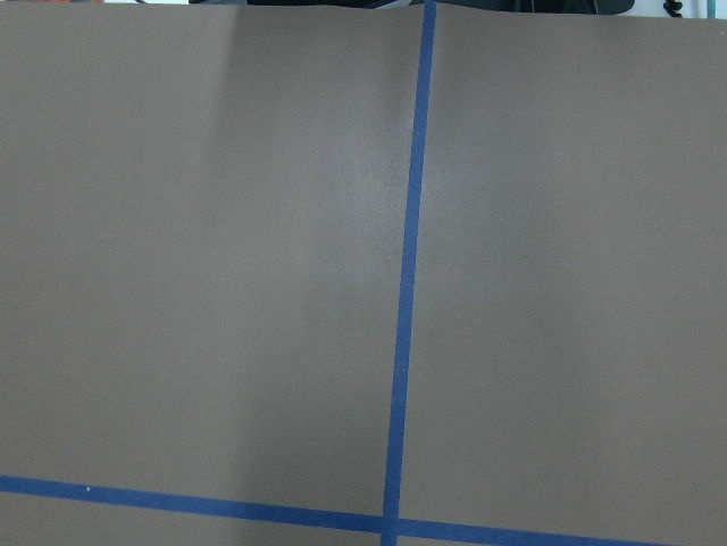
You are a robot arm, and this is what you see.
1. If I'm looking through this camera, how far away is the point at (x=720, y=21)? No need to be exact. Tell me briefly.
Close to 0.42 m.
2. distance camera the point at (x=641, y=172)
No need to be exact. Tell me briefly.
The camera is 0.39 m from the point at (x=641, y=172).
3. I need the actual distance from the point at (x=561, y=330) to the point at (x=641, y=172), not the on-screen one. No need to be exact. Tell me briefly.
About 0.14 m apart.
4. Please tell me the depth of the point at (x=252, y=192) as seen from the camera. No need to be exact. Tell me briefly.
Roughly 0.40 m.
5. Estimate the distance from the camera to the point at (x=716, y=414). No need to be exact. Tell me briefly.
Close to 0.34 m.
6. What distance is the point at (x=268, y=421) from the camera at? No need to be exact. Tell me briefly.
The point at (x=268, y=421) sits about 0.36 m away.
